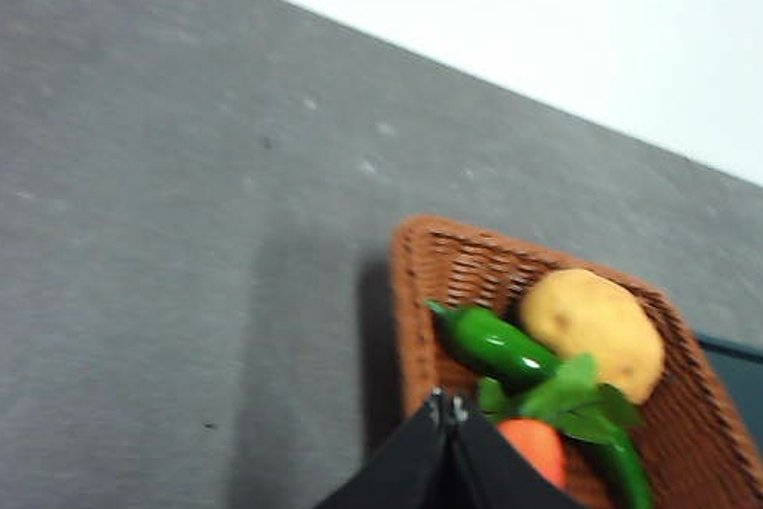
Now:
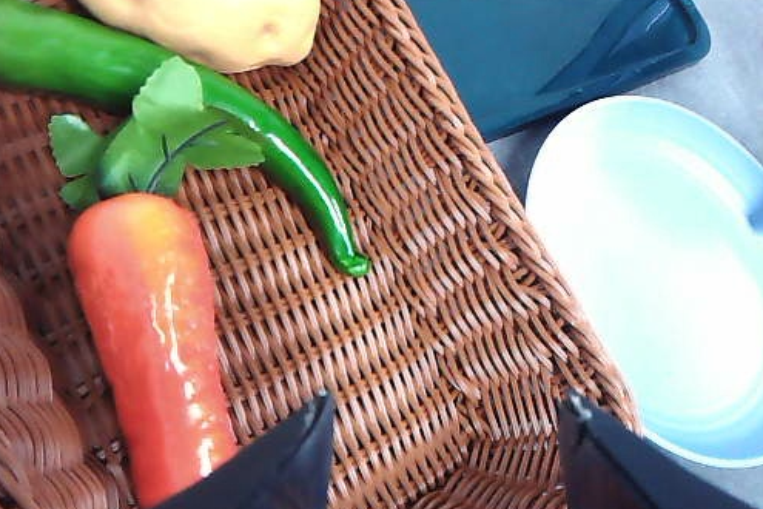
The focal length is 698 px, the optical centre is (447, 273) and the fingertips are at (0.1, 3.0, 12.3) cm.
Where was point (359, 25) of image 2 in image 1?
[685, 394]
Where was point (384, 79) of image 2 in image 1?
[699, 433]
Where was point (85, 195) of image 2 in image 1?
[499, 419]
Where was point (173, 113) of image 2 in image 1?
[577, 384]
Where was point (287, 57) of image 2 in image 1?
[630, 396]
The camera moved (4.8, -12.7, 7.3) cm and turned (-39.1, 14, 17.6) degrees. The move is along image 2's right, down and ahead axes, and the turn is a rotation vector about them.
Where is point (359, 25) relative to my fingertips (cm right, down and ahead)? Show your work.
Match in image 1: (685, 394)
Lens distortion: small
Without the rotation = (685, 394) rotated by (39.1, -14, -17.6) degrees = (471, -169)
Disparity in y = -169 - 25 = -194 px
Pixels from centre = -169 - 273 = -442 px
Depth = (focal length × move down - pixels from centre × move ahead) / disparity = (698 × (-12.7) - (-442) × 7.3) / (-194) = (-8864.6 - (-3226.6)) / (-194) = -5638 / (-194) = 29.1 cm
Right of the camera = (x - centre x) × depth / focal length = (359 - 447) × 29.1 / 698 = -3.7 cm
Down from the camera = (y - centre y) × depth / focal length = (25 - 273) × 29.1 / 698 = -10.3 cm
Offset = (right, down, depth) - fingertips = (-3.7, -10.3, 29.1) - (0.1, 3.0, 12.3) = (-3.8, -13.3, 16.8) cm
Between the fingers? no
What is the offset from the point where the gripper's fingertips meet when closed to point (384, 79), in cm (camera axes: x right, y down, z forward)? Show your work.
Match in image 1: (699, 433)
Lens distortion: small
Without the rotation = (699, 433) rotated by (39.1, -14, -17.6) degrees = (492, -126)
Disparity in y = -126 - 79 = -205 px
Pixels from centre = -126 - 273 = -399 px
Depth = (focal length × move down - pixels from centre × move ahead) / disparity = (698 × (-12.7) - (-399) × 7.3) / (-205) = (-8864.6 - (-2912.7)) / (-205) = -5951.9 / (-205) = 29.0 cm
Right of the camera = (x - centre x) × depth / focal length = (384 - 447) × 29.0 / 698 = -2.6 cm
Down from the camera = (y - centre y) × depth / focal length = (79 - 273) × 29.0 / 698 = -8.1 cm
Offset = (right, down, depth) - fingertips = (-2.6, -8.1, 29.0) - (0.1, 3.0, 12.3) = (-2.7, -11.1, 16.7) cm
Between the fingers? no
